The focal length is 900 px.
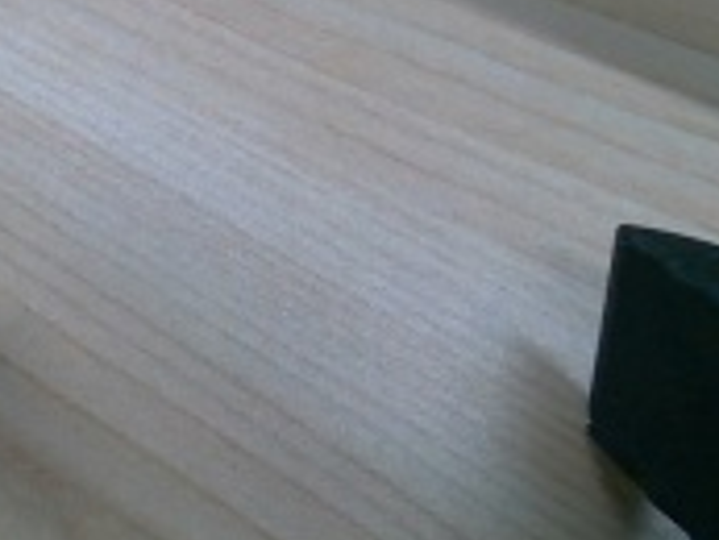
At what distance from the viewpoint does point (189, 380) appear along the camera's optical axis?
0.337 feet

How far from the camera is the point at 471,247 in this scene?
0.383ft

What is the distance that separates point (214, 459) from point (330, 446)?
1.3 cm

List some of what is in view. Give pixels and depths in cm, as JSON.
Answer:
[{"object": "bare wooden table", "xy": [160, 89], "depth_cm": 11.9}]

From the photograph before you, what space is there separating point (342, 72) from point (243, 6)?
0.018m

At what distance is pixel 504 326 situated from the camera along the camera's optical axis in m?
0.113

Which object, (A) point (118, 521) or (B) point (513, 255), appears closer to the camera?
(A) point (118, 521)

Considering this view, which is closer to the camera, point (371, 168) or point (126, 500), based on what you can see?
point (126, 500)

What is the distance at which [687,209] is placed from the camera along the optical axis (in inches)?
4.91

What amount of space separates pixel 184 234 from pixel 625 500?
57 mm

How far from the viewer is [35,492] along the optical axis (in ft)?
0.308

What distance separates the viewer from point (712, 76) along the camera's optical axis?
13.6 cm

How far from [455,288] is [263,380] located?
0.086 ft

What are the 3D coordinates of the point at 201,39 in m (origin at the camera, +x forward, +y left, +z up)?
(0.124, 0.022, 0.032)

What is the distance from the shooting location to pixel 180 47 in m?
0.123

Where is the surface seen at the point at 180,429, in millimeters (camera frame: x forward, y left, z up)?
(100, 20, -18)

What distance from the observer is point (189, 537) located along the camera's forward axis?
9.5 cm
